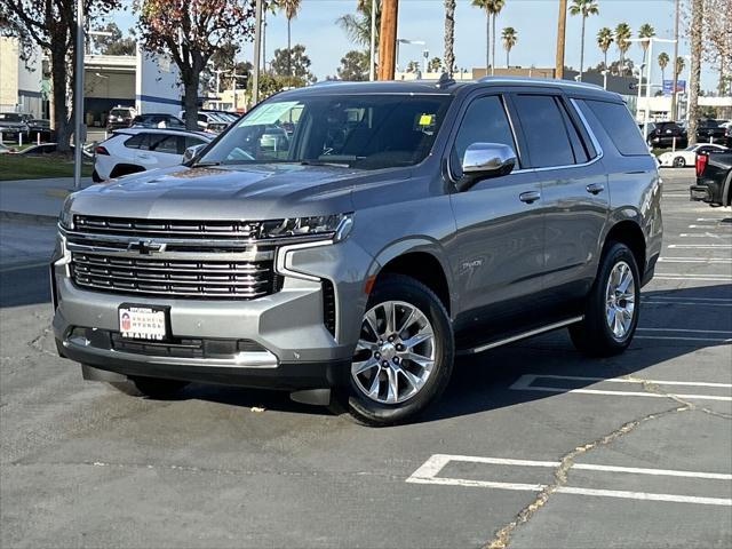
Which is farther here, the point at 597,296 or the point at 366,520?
the point at 597,296

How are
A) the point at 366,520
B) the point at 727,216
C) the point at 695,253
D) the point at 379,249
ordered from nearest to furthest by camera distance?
the point at 366,520
the point at 379,249
the point at 695,253
the point at 727,216

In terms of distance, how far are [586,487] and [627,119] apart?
4.38 metres

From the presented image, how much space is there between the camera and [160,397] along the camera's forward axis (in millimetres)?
6730

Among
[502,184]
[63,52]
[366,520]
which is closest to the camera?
[366,520]

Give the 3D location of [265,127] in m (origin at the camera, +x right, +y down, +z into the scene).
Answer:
(-0.68, -1.00, 7.12)

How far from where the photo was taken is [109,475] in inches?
209

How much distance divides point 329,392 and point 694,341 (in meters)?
4.43

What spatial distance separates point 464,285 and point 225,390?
1786mm

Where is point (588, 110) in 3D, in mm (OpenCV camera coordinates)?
(1726, -1273, 8125)

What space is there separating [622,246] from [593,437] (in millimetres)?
2556

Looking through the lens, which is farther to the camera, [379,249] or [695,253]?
[695,253]

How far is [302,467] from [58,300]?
179 centimetres

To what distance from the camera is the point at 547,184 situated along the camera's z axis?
7.21 meters

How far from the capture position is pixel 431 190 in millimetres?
6180

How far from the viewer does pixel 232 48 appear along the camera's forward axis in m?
37.6

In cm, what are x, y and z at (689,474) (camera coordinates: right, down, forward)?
(166, 103, 539)

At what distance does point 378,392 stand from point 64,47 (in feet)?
104

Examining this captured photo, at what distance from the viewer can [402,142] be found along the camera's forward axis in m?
6.45

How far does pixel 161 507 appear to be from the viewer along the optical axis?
4.84 m

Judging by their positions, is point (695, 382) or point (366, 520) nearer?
point (366, 520)

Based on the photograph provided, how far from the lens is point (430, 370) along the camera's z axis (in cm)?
603

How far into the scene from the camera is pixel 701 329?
31.0 feet
